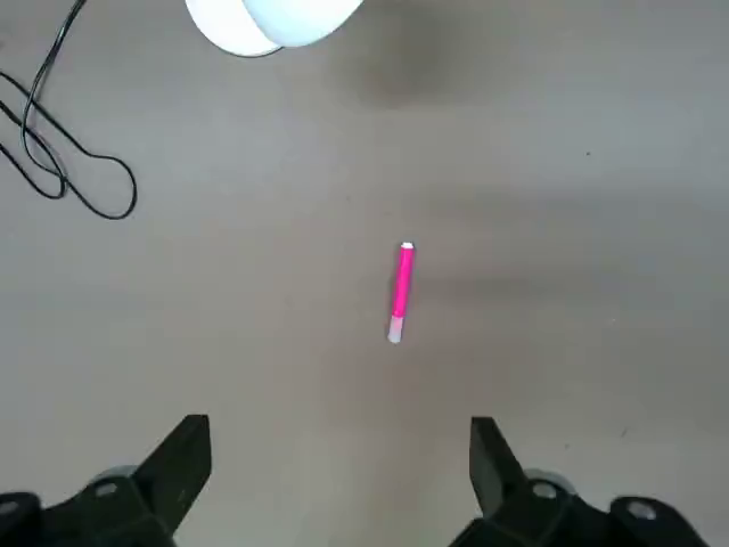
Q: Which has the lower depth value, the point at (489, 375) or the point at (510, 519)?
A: In this photo, of the point at (489, 375) and the point at (510, 519), the one closer to the camera is the point at (510, 519).
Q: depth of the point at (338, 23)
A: The distance from the camera to the point at (338, 23) is 25.4 centimetres.
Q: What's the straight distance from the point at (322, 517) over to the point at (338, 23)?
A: The distance of the point at (322, 517) from the point at (338, 23) is about 65.6 centimetres.
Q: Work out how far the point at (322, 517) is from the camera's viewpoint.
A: The point at (322, 517) appears at a camera distance of 66.4 centimetres.
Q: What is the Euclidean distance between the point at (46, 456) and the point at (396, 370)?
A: distance from the point at (46, 456) to the point at (396, 370) is roughly 52.8 centimetres
